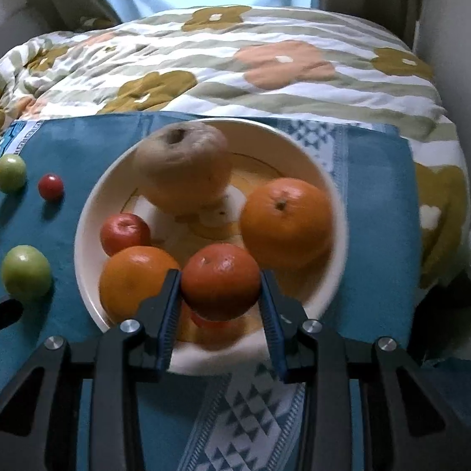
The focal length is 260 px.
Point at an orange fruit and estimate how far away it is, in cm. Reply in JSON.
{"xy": [286, 221], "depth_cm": 14.0}
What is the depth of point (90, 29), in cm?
117.4
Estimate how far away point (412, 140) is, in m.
0.418
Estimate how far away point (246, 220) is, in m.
0.158
